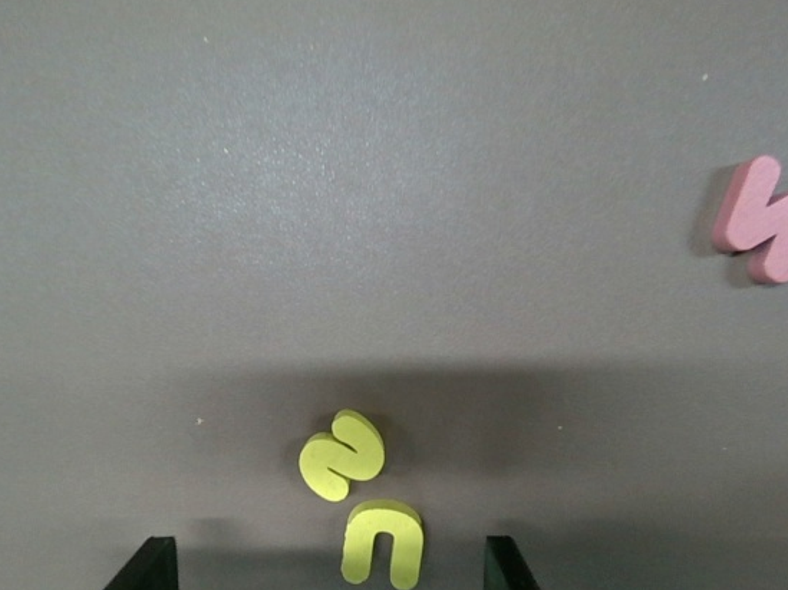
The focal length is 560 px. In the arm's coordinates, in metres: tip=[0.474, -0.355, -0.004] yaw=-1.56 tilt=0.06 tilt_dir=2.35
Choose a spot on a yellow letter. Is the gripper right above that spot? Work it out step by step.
Yellow letter: pixel (376, 517)
Spot straight below the gripper: (333, 542)
Offset right in the image ≈ 0.014 m
Offset up in the image ≈ 0.011 m
Image right, in the arm's axes = (cos(yaw), sin(yaw)) = (cos(-1.56), sin(-1.56)) = (0.011, -1.000)
Image up, in the arm's axes = (-sin(yaw), cos(yaw)) = (1.000, 0.011)
Move = offset right × image right + offset up × image up = 0.014 × (0.011, -1.000) + 0.011 × (1.000, 0.011) = (0.011, -0.014) m
Goal = tip + move = (0.474, -0.355) + (0.011, -0.014) = (0.485, -0.369) m
Distance to move = √(0.011² + (-0.014)²) = 0.018 m
Lined up (within 0.02 m)? 0.018 < 0.02, so yes
